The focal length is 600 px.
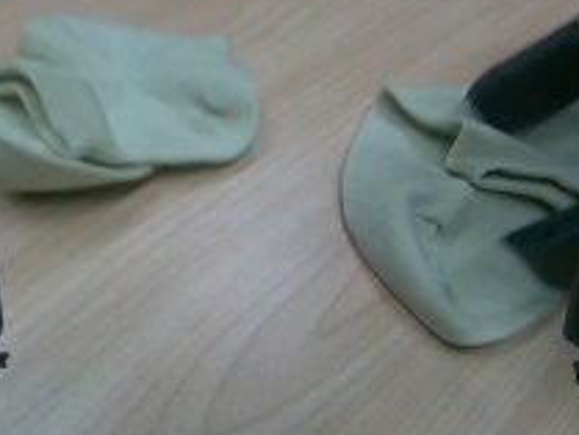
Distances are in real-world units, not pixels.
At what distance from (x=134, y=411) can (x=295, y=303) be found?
0.051 meters

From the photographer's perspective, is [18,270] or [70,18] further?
[70,18]

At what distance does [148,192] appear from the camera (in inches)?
7.41

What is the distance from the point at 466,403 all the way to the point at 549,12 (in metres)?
0.210

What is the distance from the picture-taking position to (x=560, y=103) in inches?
7.95

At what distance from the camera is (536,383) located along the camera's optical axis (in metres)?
0.158

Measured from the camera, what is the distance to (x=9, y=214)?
17.7 centimetres

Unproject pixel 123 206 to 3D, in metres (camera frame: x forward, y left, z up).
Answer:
(0.184, 0.052, 0.003)

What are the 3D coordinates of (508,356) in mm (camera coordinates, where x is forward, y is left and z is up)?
(163, -56, -36)

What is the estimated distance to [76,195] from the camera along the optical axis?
18.5cm

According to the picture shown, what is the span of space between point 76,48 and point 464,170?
5.65 inches

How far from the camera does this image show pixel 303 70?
0.791 ft

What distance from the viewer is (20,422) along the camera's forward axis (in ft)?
0.446

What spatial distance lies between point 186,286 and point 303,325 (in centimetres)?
3.4

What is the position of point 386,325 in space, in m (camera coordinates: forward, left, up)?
(0.165, -0.025, -0.029)

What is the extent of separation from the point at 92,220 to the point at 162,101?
0.175 ft

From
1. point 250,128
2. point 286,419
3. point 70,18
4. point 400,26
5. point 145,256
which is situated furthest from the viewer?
point 400,26

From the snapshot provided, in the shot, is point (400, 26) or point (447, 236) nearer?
point (447, 236)

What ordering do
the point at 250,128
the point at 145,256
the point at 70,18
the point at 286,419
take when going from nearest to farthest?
the point at 286,419
the point at 145,256
the point at 250,128
the point at 70,18

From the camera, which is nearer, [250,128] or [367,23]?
[250,128]

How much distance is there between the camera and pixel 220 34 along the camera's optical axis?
23.0cm

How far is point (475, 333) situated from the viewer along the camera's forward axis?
0.164 meters
